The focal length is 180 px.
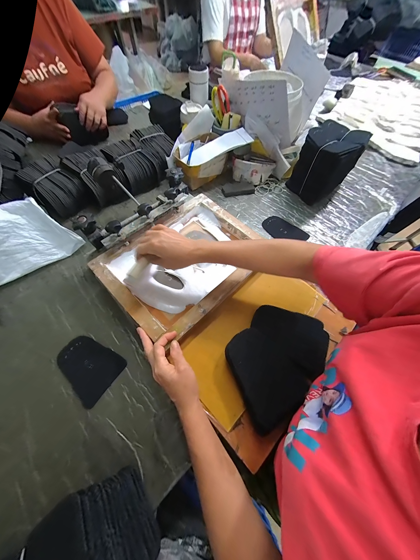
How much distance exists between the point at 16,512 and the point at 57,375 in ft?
0.630

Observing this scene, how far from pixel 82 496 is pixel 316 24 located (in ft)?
5.247

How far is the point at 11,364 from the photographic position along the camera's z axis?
387 millimetres

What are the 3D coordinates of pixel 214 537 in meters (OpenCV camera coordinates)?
(0.006, 0.322, 0.229)

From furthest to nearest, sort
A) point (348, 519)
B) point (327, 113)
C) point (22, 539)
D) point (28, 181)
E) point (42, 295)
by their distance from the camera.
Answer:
1. point (327, 113)
2. point (28, 181)
3. point (42, 295)
4. point (22, 539)
5. point (348, 519)

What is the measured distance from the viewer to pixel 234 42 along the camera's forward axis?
1.000 metres

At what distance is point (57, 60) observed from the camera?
664mm

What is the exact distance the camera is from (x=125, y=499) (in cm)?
24.4

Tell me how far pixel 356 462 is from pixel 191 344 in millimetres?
276

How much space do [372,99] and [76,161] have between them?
135.6 cm

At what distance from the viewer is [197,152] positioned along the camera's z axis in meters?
0.666

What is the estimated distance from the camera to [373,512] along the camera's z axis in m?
0.126

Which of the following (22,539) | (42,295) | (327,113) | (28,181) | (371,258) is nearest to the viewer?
(371,258)

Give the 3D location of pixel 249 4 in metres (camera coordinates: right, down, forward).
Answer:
(0.198, -1.396, 0.928)

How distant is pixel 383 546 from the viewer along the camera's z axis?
11.5 centimetres

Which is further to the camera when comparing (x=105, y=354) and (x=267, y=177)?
(x=267, y=177)

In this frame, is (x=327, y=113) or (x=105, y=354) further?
(x=327, y=113)

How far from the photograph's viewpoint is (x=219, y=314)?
0.400 meters

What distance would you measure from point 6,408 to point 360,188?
1.139 meters

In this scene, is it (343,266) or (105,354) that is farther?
(105,354)

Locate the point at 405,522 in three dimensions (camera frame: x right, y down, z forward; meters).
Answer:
(0.123, 0.153, 0.115)

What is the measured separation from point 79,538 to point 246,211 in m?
0.697

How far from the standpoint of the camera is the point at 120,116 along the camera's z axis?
83.8 cm
